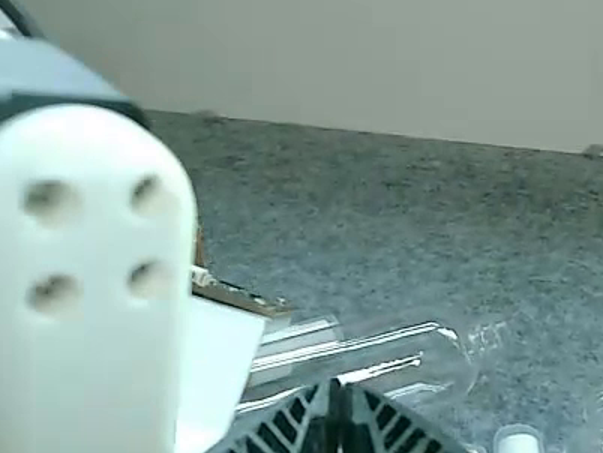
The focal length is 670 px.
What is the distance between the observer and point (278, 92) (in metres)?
0.479

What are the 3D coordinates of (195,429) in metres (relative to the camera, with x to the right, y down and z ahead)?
(-0.022, 0.042, 0.143)

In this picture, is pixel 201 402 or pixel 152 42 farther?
pixel 152 42

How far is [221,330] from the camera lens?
6.10 inches

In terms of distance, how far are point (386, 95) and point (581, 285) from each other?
19.7 centimetres

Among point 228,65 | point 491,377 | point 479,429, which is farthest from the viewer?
point 228,65

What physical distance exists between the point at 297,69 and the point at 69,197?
1.316 ft

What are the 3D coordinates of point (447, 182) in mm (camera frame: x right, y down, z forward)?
(88, -27, 401)

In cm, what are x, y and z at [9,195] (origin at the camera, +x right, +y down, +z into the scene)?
(-3.0, -0.3, 7.4)

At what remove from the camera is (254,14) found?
17.93 inches

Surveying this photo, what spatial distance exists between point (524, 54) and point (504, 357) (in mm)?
210

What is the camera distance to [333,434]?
0.121m

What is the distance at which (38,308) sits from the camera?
0.082 metres

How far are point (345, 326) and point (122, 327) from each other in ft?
0.730

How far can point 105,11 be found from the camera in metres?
0.496

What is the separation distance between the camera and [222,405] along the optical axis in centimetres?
14.7

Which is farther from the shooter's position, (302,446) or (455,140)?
(455,140)

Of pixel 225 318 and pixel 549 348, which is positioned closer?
pixel 225 318

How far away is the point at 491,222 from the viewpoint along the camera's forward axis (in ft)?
1.185

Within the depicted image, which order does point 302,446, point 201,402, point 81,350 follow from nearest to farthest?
point 81,350 → point 302,446 → point 201,402

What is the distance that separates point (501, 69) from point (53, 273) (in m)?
0.379

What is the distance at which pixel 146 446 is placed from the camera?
0.095m
